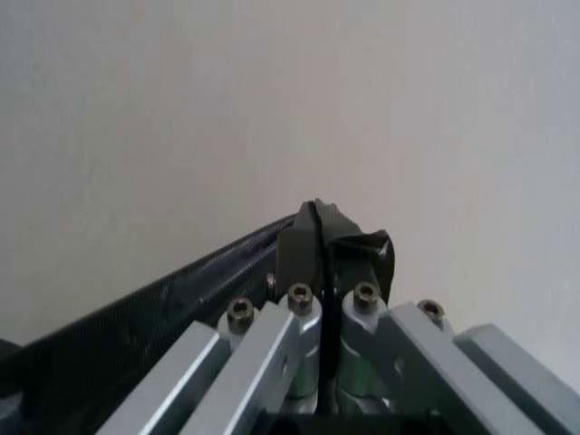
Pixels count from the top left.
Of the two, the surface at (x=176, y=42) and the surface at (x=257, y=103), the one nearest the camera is the surface at (x=176, y=42).
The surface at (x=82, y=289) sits 13.4 inches from the camera.
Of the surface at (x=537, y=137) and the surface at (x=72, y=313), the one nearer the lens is the surface at (x=72, y=313).
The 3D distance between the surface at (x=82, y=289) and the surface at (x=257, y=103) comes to 10.4 inches.
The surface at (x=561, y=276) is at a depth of 21.1 inches.
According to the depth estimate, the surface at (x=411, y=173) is 20.0 inches from the camera.
